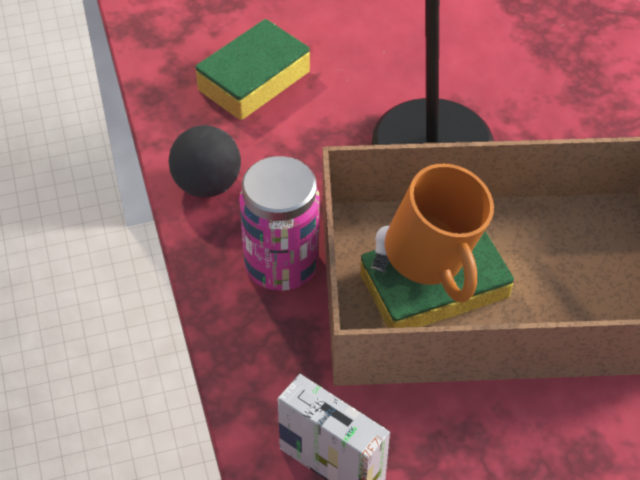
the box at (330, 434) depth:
882 mm
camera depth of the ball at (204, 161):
1073 mm
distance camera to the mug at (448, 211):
1019 mm
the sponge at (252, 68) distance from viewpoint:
1183 mm
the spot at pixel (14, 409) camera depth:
1672 mm
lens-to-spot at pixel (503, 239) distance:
1090 mm
